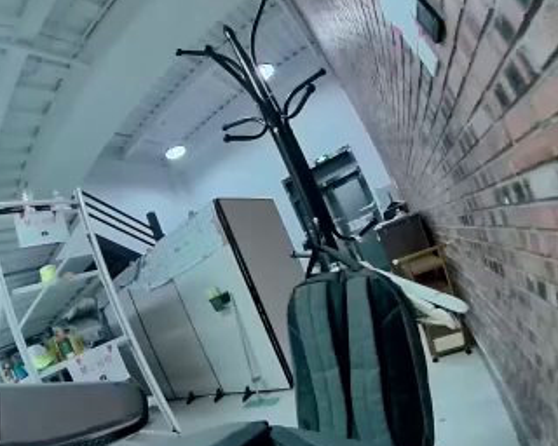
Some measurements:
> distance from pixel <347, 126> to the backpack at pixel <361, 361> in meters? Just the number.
5.35
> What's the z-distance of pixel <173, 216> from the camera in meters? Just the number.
5.77
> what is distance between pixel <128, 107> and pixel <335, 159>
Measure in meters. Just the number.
4.24
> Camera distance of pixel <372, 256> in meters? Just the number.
4.91
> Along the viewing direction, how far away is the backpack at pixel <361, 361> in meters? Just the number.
0.40
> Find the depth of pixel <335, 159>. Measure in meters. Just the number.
5.29
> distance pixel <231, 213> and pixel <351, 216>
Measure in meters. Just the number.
3.48
